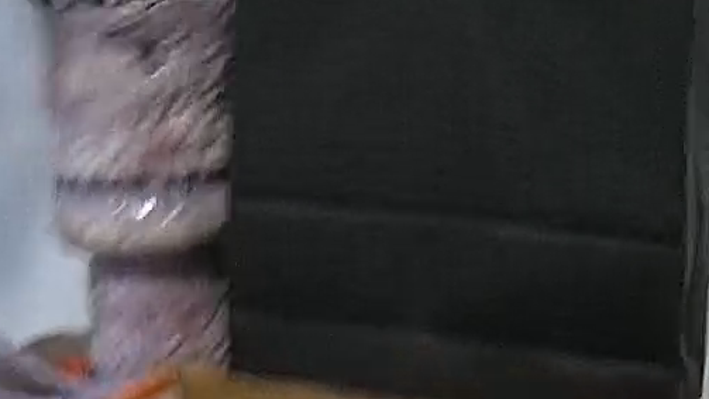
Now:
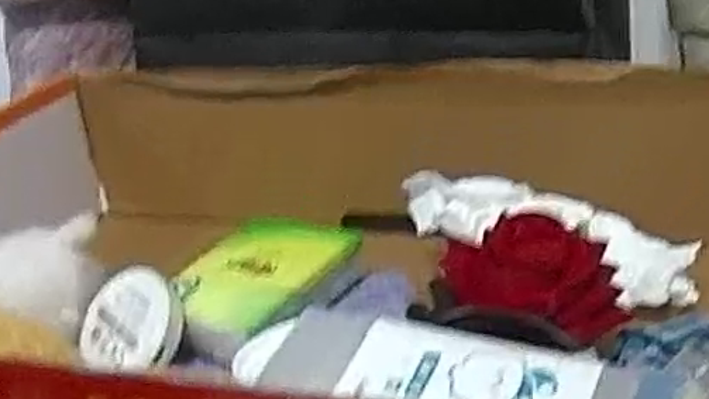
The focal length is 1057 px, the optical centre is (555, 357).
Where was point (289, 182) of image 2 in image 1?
out of view
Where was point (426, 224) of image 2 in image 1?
out of view
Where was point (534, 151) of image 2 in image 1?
out of view
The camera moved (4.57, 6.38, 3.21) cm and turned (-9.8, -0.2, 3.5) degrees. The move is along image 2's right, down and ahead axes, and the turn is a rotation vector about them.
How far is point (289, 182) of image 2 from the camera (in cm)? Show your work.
Same point in image 1: out of view, so can't triangulate
Depth ≈ 43.6 cm
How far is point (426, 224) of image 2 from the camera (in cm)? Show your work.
Same point in image 1: out of view, so can't triangulate
Depth ≈ 37.1 cm
